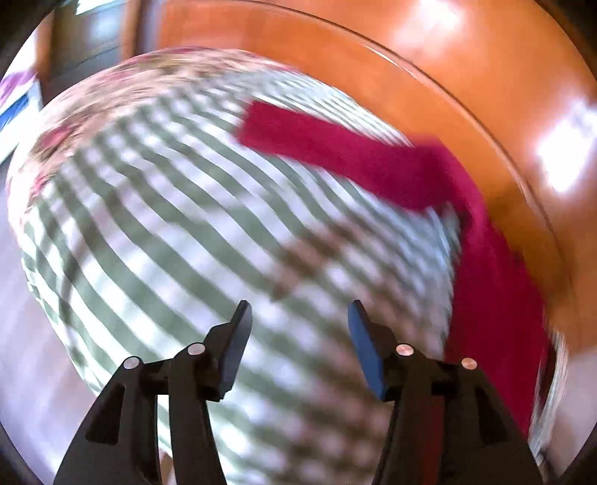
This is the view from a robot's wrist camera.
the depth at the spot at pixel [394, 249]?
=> 21.9 cm
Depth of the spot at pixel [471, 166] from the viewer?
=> 39.7 cm
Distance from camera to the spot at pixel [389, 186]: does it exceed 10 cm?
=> yes
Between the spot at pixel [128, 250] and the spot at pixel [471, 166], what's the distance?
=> 62.1 cm
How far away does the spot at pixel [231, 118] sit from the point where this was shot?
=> 21.9 cm
